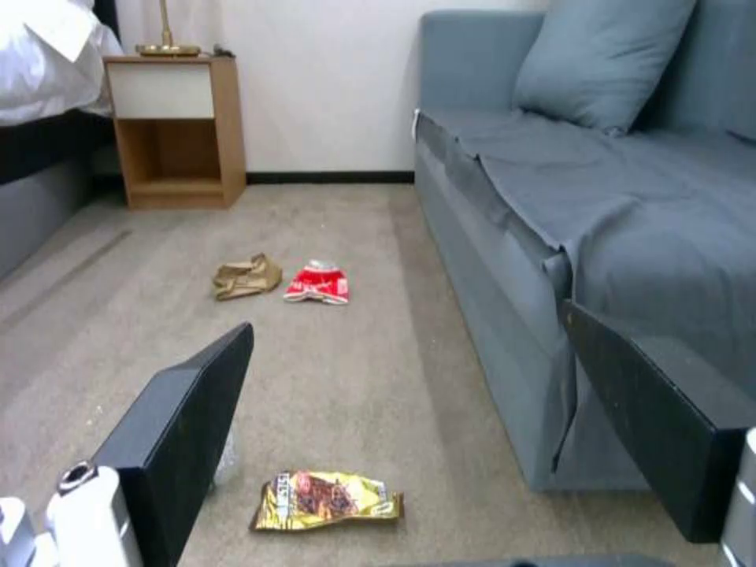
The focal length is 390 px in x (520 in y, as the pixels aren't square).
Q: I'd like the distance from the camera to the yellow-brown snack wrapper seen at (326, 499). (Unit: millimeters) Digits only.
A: 540
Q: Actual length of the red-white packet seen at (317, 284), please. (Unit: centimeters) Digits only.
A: 15.0
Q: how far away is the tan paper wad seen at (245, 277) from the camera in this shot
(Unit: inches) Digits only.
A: 40.3
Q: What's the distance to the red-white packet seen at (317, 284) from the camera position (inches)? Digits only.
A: 40.9
